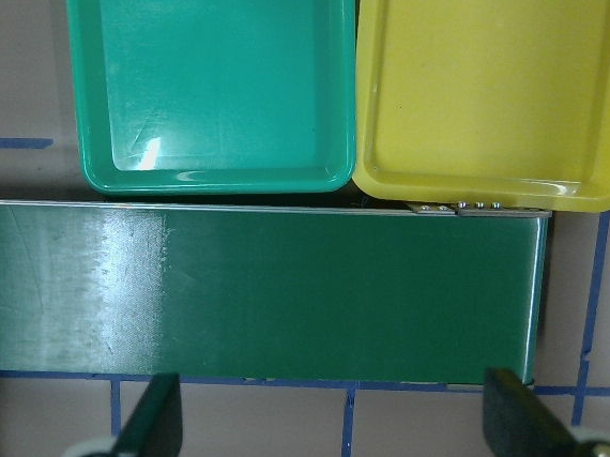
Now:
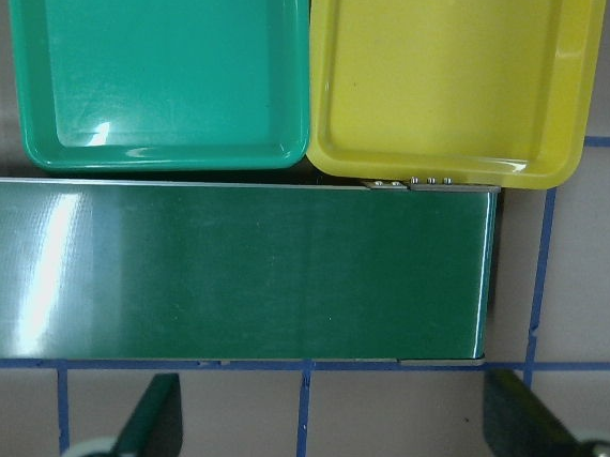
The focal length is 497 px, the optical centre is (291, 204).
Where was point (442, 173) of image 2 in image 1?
[491, 197]
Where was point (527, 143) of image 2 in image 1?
[580, 164]
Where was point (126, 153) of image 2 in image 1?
[177, 177]
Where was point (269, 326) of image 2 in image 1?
[313, 348]
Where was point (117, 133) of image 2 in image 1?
[168, 157]
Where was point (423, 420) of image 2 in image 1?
[469, 443]
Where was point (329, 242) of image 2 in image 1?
[373, 266]
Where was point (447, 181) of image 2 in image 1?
[496, 205]
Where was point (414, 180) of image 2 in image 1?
[462, 204]
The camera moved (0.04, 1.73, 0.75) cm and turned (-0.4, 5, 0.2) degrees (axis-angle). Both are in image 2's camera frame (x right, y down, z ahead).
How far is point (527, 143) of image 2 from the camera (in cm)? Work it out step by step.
Same point in image 1: (580, 164)
Lens distortion: small
Without the rotation = (580, 164) rotated by (0.4, -5, -0.2) degrees = (525, 161)
Disparity in y = 161 - 143 = 18 px
Pixels from centre = 161 - 204 = -43 px
Depth = (focal length * move down - pixels from centre * move ahead) / disparity = (497 * 1.73 - (-43) * 0.75) / 18 = (859.81 - (-32.25)) / 18 = 892.06 / 18 = 49.6 cm
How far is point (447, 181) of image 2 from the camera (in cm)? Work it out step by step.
Same point in image 1: (496, 205)
Lens distortion: small
Without the rotation = (496, 205) rotated by (0.4, -5, -0.2) degrees = (447, 201)
Disparity in y = 201 - 181 = 20 px
Pixels from centre = 201 - 204 = -3 px
Depth = (focal length * move down - pixels from centre * move ahead) / disparity = (497 * 1.73 - (-3) * 0.75) / 20 = (859.81 - (-2.25)) / 20 = 862.06 / 20 = 43.1 cm
